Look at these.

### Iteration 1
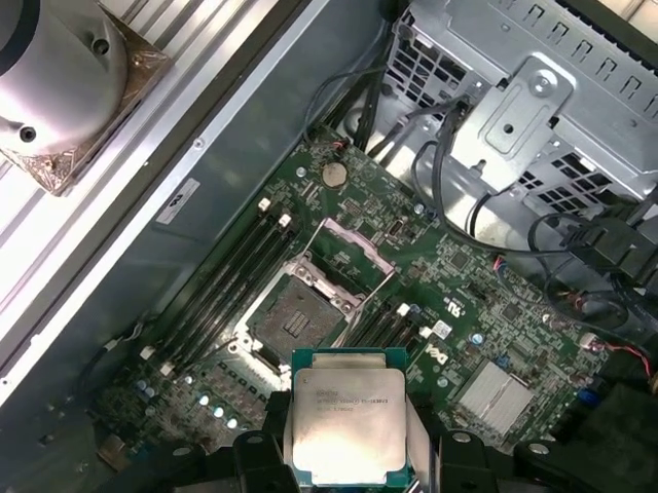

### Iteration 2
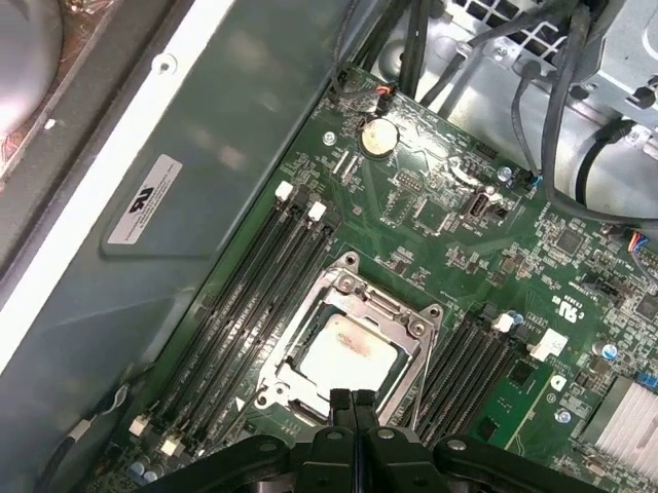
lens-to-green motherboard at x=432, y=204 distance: 23.0 centimeters.
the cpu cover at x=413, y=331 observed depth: 22.1 centimeters.
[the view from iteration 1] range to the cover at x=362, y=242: 33.1 centimeters.
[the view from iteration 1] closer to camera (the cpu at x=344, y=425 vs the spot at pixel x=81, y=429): The cpu at x=344, y=425.
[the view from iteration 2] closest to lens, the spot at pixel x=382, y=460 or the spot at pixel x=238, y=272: The spot at pixel x=382, y=460.
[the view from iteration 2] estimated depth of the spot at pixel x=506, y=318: 21.1 centimeters.
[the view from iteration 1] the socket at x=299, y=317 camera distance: 32.6 centimeters.
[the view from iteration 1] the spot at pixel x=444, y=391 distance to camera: 32.5 centimeters.
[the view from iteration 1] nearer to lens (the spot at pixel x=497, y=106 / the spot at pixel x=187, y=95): The spot at pixel x=497, y=106.
